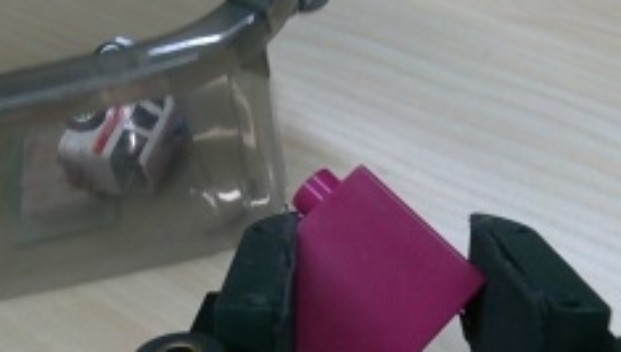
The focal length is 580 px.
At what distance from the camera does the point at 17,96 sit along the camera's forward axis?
0.410 feet

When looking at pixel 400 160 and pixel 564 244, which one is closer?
pixel 564 244

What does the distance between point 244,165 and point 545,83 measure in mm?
161

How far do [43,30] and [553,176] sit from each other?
0.28m

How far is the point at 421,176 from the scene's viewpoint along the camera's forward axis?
25.4 centimetres

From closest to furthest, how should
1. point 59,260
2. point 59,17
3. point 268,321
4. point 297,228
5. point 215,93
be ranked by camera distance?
point 268,321, point 297,228, point 215,93, point 59,260, point 59,17

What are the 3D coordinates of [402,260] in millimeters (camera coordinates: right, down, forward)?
(15, 14, 92)

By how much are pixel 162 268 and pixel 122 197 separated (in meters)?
0.04

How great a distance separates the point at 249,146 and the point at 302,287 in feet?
0.33

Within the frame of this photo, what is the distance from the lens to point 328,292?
91 millimetres

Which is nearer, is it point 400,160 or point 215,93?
point 215,93

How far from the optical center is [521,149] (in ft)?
0.84

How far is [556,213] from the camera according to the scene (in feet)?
0.78

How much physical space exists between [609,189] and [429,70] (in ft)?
0.33

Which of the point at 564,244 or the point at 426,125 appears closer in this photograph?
the point at 564,244

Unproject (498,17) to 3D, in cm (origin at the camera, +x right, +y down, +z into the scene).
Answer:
(9.7, -8.2, 30.0)

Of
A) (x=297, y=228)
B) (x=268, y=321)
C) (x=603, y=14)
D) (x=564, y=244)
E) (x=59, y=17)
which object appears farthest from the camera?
(x=59, y=17)

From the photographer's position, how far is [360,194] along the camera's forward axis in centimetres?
9.7

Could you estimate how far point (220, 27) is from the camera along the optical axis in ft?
0.43

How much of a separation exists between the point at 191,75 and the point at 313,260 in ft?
0.18

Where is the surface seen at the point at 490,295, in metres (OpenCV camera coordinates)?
(0.028, 0.019, 0.088)

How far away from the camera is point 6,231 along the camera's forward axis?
0.715 feet

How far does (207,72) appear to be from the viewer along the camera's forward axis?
0.13 m
